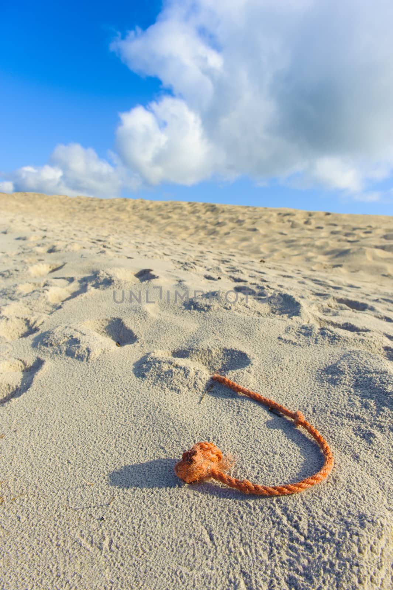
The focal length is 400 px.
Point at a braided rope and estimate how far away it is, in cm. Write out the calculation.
Location: (218, 464)
Edges: (176, 464), (329, 448)
Span in pixels = √((329 - 176)² + (464 - 448)²) = 154 px
Actual span ≈ 25.0 cm
Distance from the camera = focal length · actual span / span in pixels = 400 · 25.0 / 154 = 64.9 cm
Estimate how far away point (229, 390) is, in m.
0.871
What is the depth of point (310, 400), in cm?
82.8
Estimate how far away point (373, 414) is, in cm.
77.2
